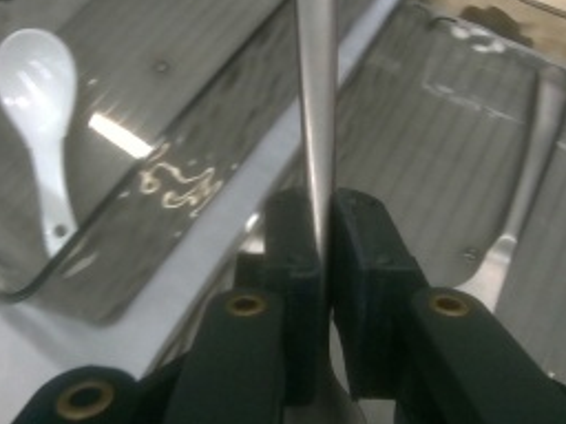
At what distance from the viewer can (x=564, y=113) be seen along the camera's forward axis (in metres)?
0.256

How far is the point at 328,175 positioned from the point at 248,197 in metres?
0.157

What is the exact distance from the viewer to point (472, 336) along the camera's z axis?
2.41 inches

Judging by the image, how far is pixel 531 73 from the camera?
0.265 metres

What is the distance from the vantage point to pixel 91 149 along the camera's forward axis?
0.256 m

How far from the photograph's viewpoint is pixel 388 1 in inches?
11.41

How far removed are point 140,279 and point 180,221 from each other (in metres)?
0.032

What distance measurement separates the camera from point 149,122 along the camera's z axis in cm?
26.1

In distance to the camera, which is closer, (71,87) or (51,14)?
(71,87)

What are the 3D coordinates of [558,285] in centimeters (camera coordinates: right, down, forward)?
(12.7, 3.4, 22.4)

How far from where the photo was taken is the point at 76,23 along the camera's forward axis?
0.288 metres

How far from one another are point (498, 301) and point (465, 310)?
0.173 m

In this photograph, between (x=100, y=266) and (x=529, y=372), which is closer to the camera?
(x=529, y=372)

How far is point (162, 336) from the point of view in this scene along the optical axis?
0.223 m

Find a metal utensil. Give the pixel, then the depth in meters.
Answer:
(315, 71), 0.091 meters

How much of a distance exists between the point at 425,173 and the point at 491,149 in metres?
0.038

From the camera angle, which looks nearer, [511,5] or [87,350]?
[87,350]

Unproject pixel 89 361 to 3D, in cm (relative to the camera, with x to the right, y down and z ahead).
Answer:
(-8.8, 6.8, 21.9)
